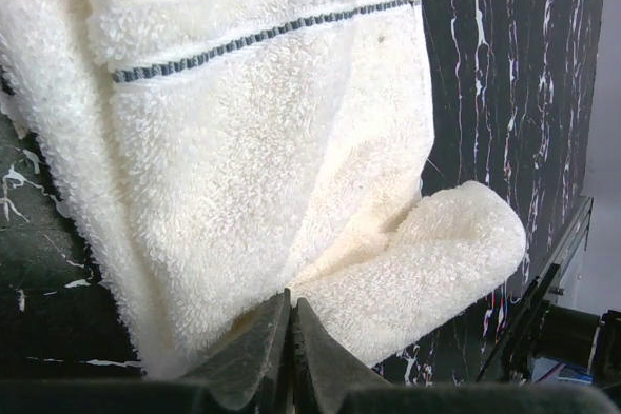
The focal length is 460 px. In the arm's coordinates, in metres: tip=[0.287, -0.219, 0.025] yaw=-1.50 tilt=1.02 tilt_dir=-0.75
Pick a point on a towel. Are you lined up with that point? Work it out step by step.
Towel: pixel (225, 111)
Going straight down, the gripper lands at: (253, 298)
Offset right in the image ≈ -0.025 m
Offset up in the image ≈ 0.061 m
Image right, in the arm's axes = (cos(yaw), sin(yaw)) = (cos(-1.50), sin(-1.50)) = (0.071, -0.997)
Image up, in the arm's axes = (-sin(yaw), cos(yaw)) = (0.997, 0.071)
Move = offset right × image right + offset up × image up = -0.025 × (0.071, -0.997) + 0.061 × (0.997, 0.071) = (0.059, 0.029) m
Goal = tip + move = (0.287, -0.219) + (0.059, 0.029) = (0.346, -0.190) m
Length of the move = √(0.059² + 0.029²) = 0.066 m
Lined up (within 0.02 m)? 0.066 ≥ 0.02, so no
